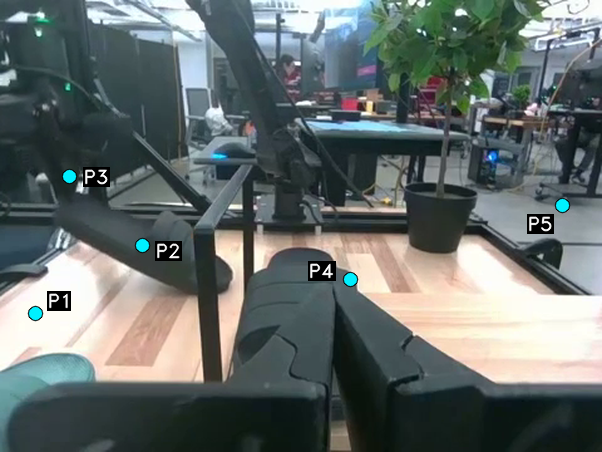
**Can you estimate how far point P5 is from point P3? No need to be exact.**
around 4.3 metres

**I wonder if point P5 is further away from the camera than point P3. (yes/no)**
yes

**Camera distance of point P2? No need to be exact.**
around 0.5 metres

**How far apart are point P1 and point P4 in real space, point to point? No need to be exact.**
around 0.4 metres

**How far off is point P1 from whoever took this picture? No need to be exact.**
around 0.5 metres

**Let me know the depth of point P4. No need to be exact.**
around 0.3 metres

